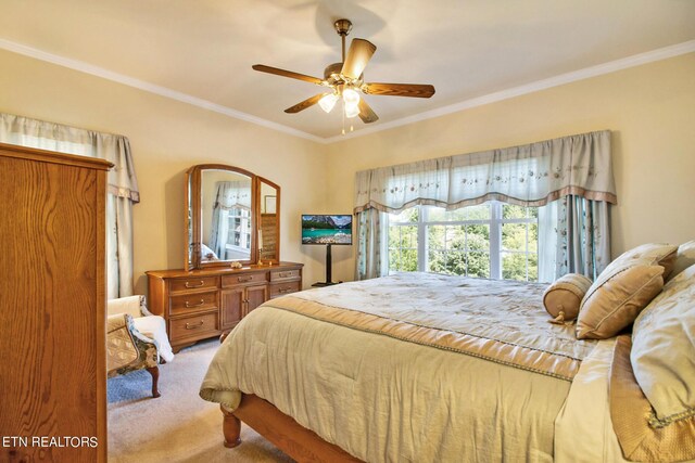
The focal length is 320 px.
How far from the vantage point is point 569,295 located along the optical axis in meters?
1.48

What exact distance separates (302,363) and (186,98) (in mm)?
3399

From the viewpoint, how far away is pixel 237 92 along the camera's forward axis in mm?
3494

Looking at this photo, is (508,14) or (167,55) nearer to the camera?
(508,14)

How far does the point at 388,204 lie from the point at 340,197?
974mm

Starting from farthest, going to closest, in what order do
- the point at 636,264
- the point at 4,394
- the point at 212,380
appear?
the point at 212,380
the point at 636,264
the point at 4,394

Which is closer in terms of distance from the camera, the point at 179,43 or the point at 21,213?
the point at 21,213

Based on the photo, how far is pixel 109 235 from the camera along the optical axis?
304cm

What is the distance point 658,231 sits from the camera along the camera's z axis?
8.98 feet

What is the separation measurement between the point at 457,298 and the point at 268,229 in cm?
296

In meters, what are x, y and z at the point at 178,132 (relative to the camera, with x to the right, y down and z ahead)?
(-1.88, -1.10, 3.60)

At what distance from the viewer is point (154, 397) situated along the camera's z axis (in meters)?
2.38

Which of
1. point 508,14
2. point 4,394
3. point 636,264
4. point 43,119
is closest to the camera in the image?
point 4,394

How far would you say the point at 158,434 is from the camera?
6.40ft

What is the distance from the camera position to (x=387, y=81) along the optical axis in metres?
3.20

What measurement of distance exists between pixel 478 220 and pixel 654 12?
7.09 ft

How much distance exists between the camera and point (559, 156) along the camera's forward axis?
3.12m

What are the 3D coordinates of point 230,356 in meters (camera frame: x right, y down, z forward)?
(-0.64, 0.68, 1.77)

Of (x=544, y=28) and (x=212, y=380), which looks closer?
(x=212, y=380)

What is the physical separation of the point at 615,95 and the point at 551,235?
1.36 m

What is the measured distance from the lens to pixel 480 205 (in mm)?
3768

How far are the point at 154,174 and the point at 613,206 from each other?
450 cm

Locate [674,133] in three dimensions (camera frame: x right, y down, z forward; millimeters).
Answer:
(2707, -808, 2668)
